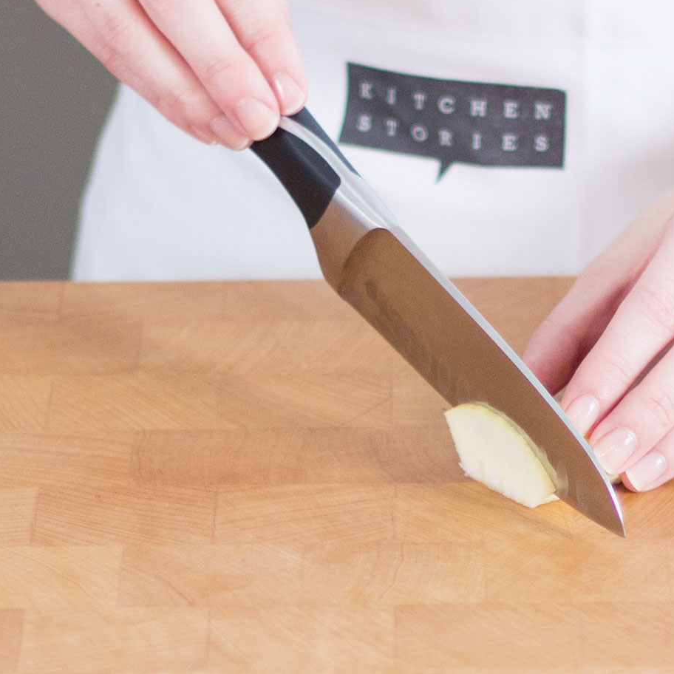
Need depth of the kitchen knife from the camera. [inches] Round it. Leave out the unit.
35
